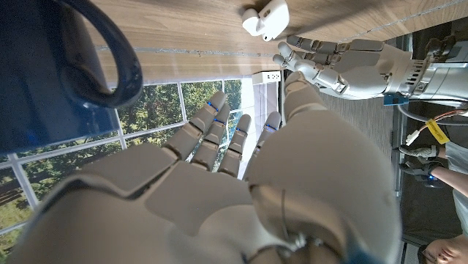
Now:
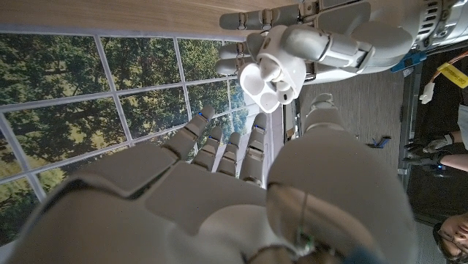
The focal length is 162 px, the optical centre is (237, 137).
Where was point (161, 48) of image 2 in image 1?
[166, 93]
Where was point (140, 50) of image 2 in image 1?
[147, 96]
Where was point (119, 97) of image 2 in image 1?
[125, 140]
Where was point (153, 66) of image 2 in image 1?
[158, 109]
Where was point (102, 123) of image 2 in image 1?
hidden
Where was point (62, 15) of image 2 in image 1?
hidden
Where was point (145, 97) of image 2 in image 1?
[149, 138]
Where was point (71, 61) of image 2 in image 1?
hidden
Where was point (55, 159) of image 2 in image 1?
hidden
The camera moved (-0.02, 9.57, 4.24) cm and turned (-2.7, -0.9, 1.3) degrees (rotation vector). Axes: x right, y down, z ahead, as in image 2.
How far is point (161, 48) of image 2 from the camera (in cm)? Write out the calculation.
Match in image 1: (166, 93)
Lens distortion: small, but non-square pixels can throw off triangulation
Depth ≈ 50.1 cm
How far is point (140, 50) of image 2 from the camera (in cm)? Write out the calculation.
Match in image 1: (147, 96)
Lens distortion: small, but non-square pixels can throw off triangulation
Depth ≈ 46.7 cm
